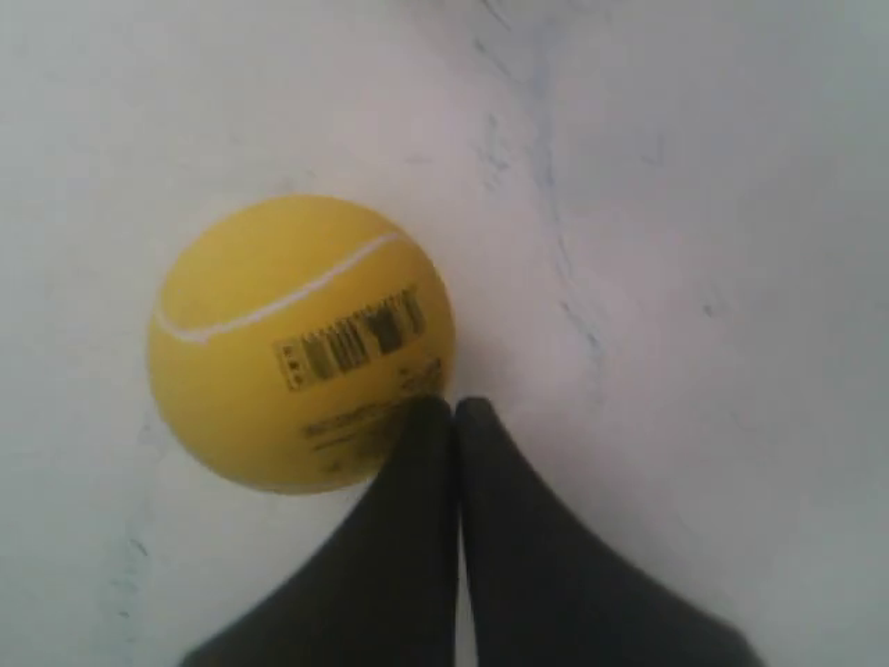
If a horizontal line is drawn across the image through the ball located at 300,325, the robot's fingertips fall below it.
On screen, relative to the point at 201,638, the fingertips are higher.
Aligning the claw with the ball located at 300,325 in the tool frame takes 2.3 cm to the left and 2.8 cm up.
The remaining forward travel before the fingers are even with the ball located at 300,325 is 0.6 cm.
